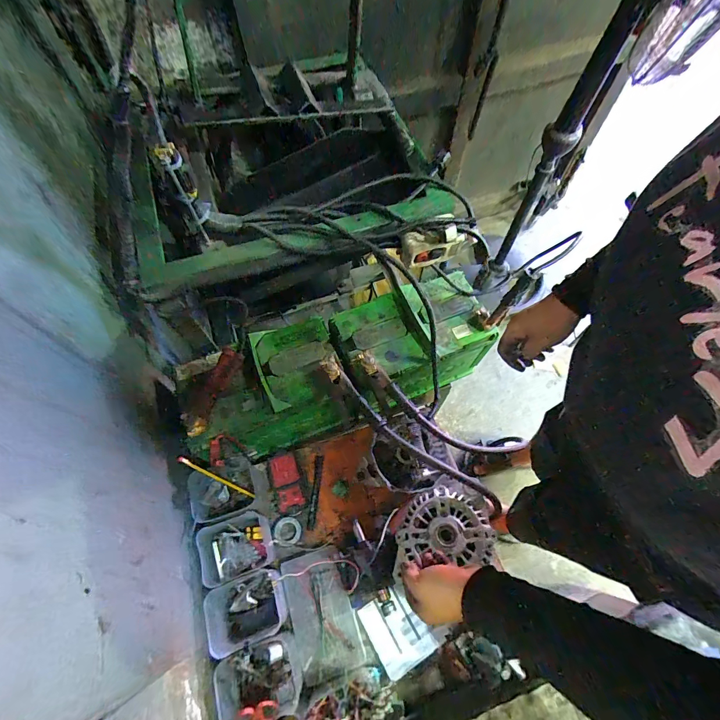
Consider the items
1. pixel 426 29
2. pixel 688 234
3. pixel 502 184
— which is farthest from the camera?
pixel 502 184

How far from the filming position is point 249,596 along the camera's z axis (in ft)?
1.91

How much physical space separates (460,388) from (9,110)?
1.23 meters

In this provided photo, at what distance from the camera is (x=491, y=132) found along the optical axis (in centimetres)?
119.9

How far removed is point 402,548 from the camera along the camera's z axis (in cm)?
55.1

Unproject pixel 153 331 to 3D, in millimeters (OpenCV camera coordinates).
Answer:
(-419, -59, 747)

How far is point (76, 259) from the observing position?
53.5 cm

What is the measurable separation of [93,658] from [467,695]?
50.8cm

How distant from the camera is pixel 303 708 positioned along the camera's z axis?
529mm

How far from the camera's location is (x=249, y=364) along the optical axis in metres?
0.66

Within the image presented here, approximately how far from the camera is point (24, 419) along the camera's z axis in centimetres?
34.8

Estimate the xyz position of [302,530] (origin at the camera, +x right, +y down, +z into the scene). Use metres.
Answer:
(-0.104, 0.306, 0.660)

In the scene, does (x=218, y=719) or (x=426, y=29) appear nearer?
(x=218, y=719)

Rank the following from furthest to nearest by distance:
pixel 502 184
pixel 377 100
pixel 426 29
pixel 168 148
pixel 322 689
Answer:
pixel 502 184
pixel 426 29
pixel 377 100
pixel 322 689
pixel 168 148

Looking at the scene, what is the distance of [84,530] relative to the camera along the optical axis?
1.213 ft

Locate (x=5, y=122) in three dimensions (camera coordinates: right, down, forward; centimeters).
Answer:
(-47.2, -31.6, 48.9)

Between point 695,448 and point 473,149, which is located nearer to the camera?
point 695,448

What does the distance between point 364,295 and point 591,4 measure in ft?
3.24

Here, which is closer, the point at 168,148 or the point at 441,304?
the point at 168,148

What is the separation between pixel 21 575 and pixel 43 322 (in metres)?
0.27

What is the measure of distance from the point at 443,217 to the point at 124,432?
57.9 centimetres

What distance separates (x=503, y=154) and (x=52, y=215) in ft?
4.45

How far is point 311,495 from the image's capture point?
68.5 cm
